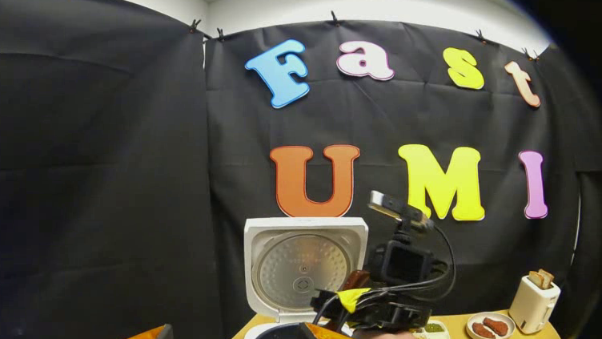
Please tell me the depth of pixel column 40, row 236 as seen from the camera. Answer in a sentence.
Looking through the camera, pixel column 40, row 236 is about 35.8cm away.
Length of the straight line joining pixel column 178, row 177 and pixel column 375, row 183? Answer in a sentence.
Between pixel column 178, row 177 and pixel column 375, row 183, the distance is 67.4cm.
Is pixel column 114, row 144 or pixel column 178, row 177 the nearer one? Answer in a sentence.
Measured from the camera, the closer of pixel column 114, row 144 and pixel column 178, row 177 is pixel column 114, row 144.
How far would I have to move to get from pixel column 327, row 190 to pixel column 229, row 334 in a straight line? Answer in a sentence.
The straight-line distance between pixel column 327, row 190 and pixel column 229, row 334 is 76.9cm.
Pixel column 327, row 190 — depth? Answer in a sentence.
Looking through the camera, pixel column 327, row 190 is about 88.9cm away.
